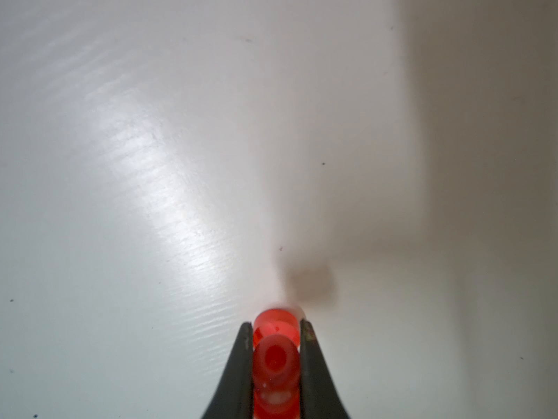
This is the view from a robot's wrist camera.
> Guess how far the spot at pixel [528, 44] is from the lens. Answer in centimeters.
8.7 cm
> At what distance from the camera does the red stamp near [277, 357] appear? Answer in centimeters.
8.0 cm
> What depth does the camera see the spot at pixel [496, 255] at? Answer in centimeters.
12.3 cm
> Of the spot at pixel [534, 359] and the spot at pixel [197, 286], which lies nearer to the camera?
the spot at pixel [197, 286]
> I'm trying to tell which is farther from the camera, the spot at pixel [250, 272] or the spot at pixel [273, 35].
the spot at pixel [250, 272]
